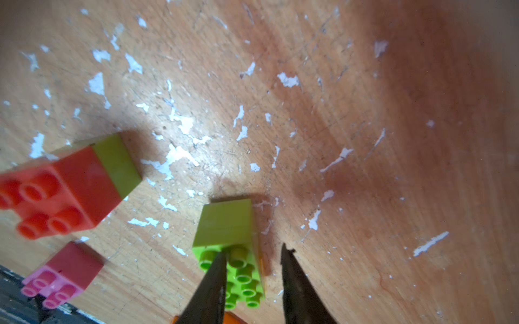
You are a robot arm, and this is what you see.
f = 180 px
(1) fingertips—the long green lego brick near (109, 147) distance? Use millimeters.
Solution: 96
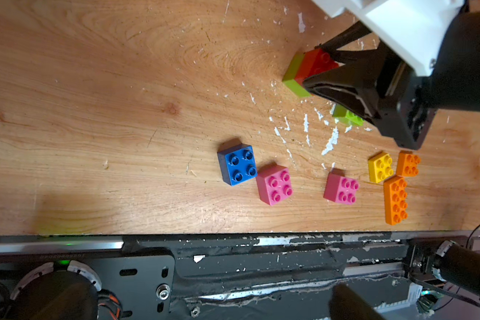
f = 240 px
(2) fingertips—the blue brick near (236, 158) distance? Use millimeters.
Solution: 156
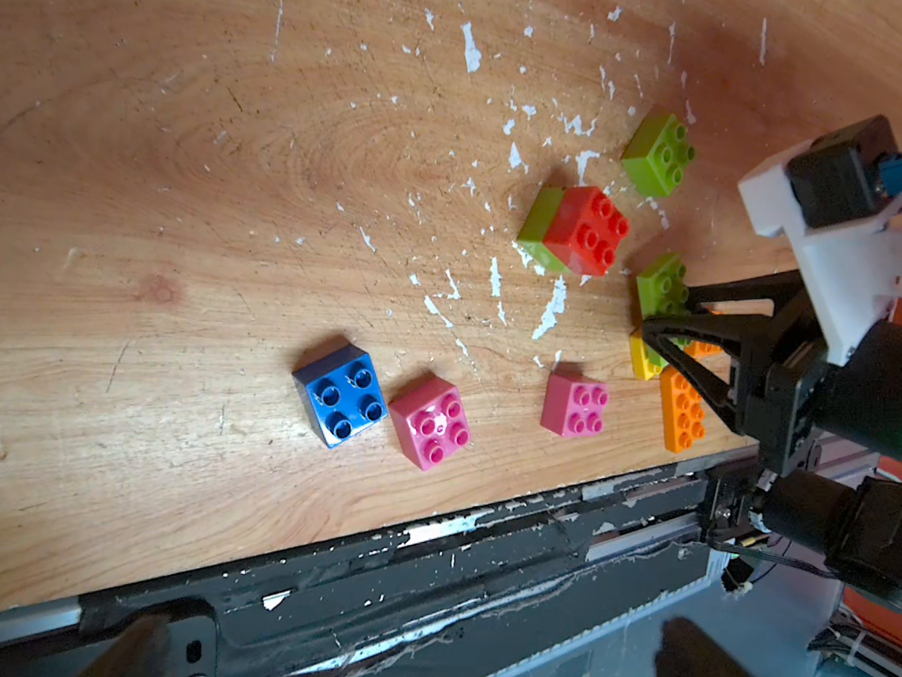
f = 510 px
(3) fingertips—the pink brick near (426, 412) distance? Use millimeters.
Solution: 154
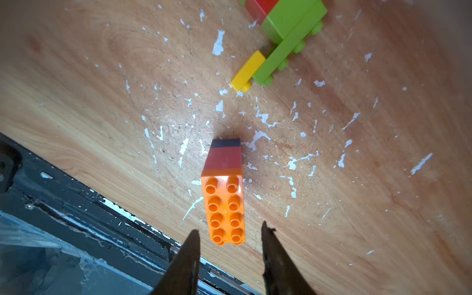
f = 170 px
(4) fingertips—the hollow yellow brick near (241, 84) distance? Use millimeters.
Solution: 102
